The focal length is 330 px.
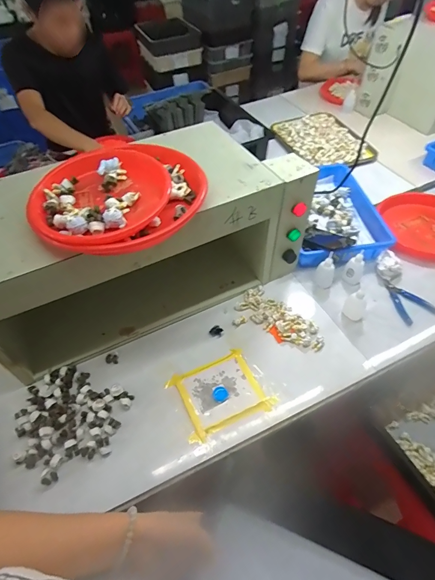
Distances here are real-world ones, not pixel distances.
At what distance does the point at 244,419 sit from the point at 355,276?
1.451ft

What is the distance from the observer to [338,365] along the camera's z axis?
688 millimetres

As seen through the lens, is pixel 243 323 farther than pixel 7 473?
Yes

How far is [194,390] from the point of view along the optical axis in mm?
671

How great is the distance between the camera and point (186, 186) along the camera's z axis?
603 millimetres

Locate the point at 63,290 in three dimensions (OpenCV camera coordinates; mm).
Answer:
(-258, 2, 554)

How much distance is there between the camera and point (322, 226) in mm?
966

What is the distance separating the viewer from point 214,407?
25.44 inches

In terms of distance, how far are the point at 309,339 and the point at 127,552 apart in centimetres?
51.1

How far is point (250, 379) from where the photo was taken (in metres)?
0.683

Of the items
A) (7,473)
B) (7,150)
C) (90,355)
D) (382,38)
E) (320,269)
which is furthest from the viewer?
(7,150)

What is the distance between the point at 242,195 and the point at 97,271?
286 millimetres

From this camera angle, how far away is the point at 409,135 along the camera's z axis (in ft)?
4.429

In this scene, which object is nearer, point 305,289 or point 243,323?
point 243,323

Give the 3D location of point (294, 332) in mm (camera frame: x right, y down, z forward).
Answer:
(169, 96, 738)

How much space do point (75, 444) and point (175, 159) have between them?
56.4 cm

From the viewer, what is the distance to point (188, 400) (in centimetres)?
65.7

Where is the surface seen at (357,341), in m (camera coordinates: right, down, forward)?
(0.319, 0.119, 0.768)

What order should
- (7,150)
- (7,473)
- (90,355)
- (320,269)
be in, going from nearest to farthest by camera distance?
(7,473), (90,355), (320,269), (7,150)

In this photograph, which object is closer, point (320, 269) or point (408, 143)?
point (320, 269)

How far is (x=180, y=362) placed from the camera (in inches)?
27.96

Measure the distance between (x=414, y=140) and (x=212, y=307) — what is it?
112.6 centimetres

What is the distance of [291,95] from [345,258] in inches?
38.89
